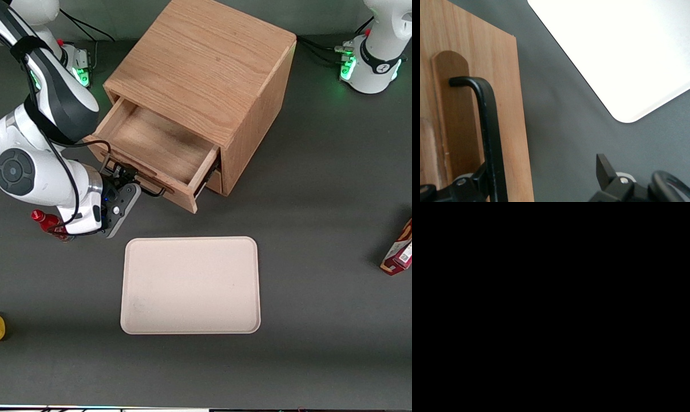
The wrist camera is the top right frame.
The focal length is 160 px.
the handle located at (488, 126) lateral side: Left.
